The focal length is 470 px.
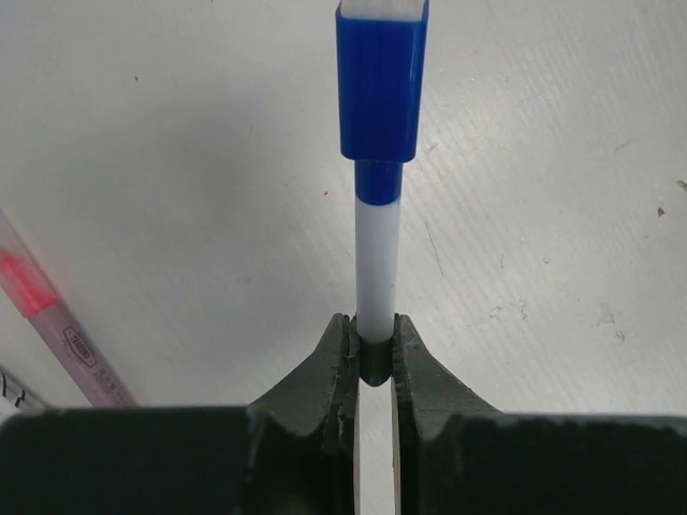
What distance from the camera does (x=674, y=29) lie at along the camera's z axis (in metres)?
0.186

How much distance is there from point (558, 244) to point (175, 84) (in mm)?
167

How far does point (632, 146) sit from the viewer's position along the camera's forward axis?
0.193 m

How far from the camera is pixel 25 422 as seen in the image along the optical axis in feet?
0.123

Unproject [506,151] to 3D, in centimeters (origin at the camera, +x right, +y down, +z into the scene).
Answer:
(6.8, -4.4, 18.9)

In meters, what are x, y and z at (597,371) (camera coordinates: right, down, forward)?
(0.120, 0.054, 0.210)

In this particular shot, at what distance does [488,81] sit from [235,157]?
0.104 m

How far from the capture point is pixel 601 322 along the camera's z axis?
20.6 centimetres

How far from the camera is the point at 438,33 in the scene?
179 millimetres

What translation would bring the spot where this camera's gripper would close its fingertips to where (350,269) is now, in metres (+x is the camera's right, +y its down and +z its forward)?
(-0.008, -0.015, 0.043)

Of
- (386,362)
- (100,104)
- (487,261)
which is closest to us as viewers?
(386,362)

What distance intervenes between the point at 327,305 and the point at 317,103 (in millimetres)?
80

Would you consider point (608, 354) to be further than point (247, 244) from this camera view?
Yes

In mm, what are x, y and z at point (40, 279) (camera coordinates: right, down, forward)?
(-110, 8, 178)

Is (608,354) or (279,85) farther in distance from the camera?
(608,354)

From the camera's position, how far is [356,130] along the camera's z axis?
0.259 ft

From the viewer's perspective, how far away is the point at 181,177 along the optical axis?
0.592 ft

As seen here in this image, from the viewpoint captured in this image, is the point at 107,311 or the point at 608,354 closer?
the point at 107,311

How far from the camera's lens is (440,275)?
19.6 cm

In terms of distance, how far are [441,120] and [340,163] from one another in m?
0.044

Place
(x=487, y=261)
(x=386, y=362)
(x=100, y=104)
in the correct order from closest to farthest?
(x=386, y=362) → (x=100, y=104) → (x=487, y=261)

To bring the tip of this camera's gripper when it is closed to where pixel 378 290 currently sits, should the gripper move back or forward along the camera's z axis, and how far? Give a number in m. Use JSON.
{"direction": "back", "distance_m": 0.040}

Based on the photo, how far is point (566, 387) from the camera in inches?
8.28

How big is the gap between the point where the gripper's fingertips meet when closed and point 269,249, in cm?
6.1

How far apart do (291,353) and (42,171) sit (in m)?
0.114

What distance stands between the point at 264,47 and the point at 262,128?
0.095 feet

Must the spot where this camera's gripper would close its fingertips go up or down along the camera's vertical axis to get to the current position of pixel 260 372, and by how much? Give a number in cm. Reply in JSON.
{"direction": "down", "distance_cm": 2.8}
